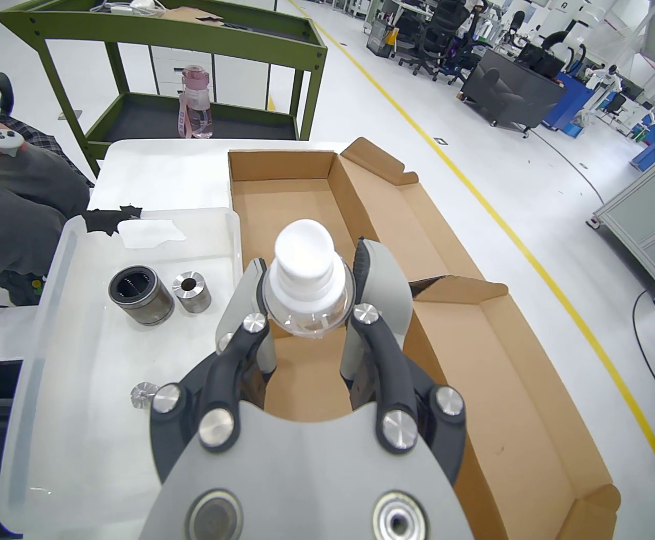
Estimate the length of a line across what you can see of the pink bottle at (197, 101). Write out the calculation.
Physical size ~ 9.4 cm
Edge pixels: (179, 101), (209, 101)
Size in pixels = 209 - 179 = 30 px
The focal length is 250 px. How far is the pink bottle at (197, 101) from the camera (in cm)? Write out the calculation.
Distance = focal length * physical size / size in pixels = 250 * 9.4 / 30 = 78.3 cm
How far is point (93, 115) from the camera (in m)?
1.480
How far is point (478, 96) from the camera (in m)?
2.812
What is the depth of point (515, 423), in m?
0.302
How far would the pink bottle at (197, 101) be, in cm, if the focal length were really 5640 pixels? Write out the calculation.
Distance = focal length * physical size / size in pixels = 5640 * 9.4 / 30 = 1767.2 cm
